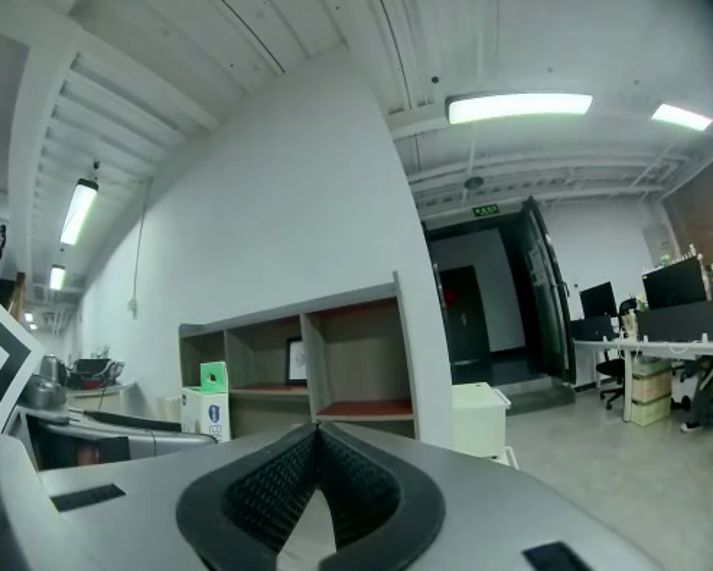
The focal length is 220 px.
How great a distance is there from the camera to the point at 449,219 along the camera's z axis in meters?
3.057

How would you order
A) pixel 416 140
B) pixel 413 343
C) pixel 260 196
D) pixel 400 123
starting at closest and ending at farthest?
pixel 413 343, pixel 260 196, pixel 400 123, pixel 416 140

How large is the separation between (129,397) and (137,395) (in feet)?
0.701

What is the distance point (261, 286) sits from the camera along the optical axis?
762 mm

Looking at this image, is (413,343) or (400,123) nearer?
(413,343)

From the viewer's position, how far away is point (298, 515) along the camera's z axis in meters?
0.064

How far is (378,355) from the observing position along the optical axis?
1.945 ft

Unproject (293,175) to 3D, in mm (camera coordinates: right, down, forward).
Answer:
(-242, -453, 825)

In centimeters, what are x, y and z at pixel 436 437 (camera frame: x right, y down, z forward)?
(23.2, 40.5, 50.2)

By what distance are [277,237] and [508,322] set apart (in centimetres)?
402.6

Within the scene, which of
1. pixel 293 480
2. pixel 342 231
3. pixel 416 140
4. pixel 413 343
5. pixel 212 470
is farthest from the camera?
pixel 416 140

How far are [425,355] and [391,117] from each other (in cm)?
184.2

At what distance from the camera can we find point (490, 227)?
3.098 m

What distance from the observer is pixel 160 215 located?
3.917 ft

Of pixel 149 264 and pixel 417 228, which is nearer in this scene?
pixel 417 228

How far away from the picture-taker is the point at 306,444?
0.083 meters

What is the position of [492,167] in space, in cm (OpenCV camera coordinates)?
(147.5, -127.7, 210.5)

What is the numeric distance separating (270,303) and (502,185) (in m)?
3.258

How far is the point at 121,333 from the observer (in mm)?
1157

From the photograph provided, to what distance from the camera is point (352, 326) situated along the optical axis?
63.2 centimetres

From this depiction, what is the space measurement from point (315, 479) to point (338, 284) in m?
0.600

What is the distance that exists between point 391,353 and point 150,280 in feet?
5.132

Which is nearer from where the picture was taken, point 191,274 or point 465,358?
point 191,274
